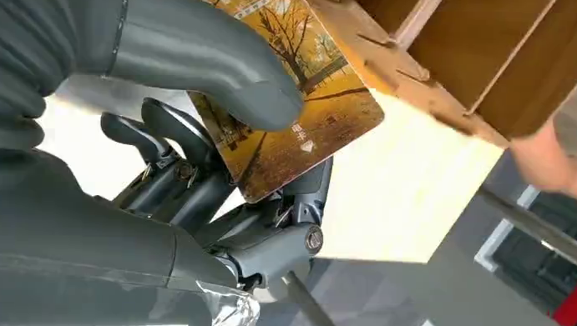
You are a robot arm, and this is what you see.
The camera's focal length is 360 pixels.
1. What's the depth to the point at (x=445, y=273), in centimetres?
about 100.7 centimetres
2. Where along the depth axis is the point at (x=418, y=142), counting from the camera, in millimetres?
about 387 millimetres
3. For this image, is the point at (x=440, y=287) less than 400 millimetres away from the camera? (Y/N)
N
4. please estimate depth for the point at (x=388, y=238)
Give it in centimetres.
about 45.6 centimetres
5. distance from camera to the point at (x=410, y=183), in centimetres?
about 41.7 centimetres
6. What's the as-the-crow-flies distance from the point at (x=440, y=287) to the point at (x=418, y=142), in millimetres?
about 765 millimetres
